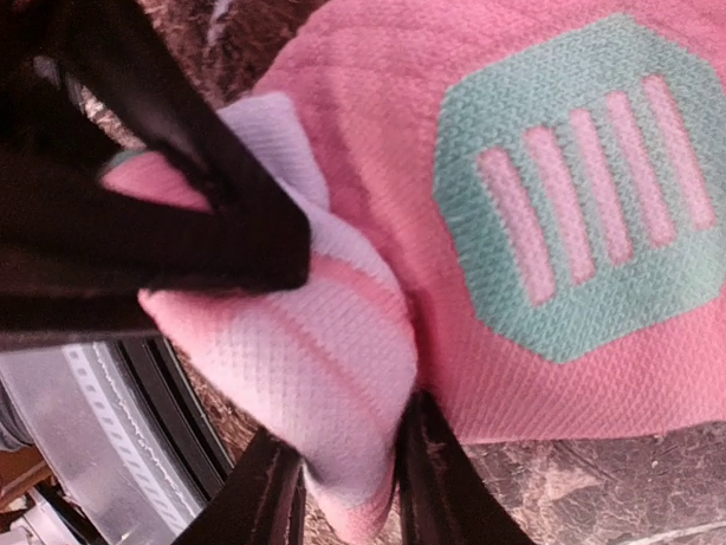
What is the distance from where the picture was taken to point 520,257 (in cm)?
6.2

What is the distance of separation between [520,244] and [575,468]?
0.07 meters

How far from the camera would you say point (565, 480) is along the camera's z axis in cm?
8.7

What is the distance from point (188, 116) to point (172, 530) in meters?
0.29

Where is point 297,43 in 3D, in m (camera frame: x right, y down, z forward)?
(-0.013, -0.045, 0.070)

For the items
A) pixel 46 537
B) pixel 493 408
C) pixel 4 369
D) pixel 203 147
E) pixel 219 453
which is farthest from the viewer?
pixel 46 537

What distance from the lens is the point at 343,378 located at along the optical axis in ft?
0.20

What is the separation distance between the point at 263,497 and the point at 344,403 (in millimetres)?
19

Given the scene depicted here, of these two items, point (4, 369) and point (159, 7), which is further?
point (4, 369)

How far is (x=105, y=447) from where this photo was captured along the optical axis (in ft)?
0.73

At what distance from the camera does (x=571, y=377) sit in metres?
0.06

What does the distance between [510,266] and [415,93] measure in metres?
0.03

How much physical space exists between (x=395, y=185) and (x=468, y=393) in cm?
4.2

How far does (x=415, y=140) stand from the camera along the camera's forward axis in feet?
0.21

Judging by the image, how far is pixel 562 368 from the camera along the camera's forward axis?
6.3cm

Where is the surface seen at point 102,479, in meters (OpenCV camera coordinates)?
(-0.223, 0.180, 0.268)

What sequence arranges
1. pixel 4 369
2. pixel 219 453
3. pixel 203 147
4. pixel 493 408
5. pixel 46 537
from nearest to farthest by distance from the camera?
1. pixel 203 147
2. pixel 493 408
3. pixel 219 453
4. pixel 4 369
5. pixel 46 537

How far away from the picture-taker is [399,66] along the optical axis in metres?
0.06

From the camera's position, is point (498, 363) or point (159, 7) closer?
point (498, 363)

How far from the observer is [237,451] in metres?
0.15

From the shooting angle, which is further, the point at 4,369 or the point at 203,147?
the point at 4,369

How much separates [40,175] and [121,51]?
25mm

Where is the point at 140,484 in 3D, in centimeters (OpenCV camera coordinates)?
(-14.6, 14.1, 21.5)
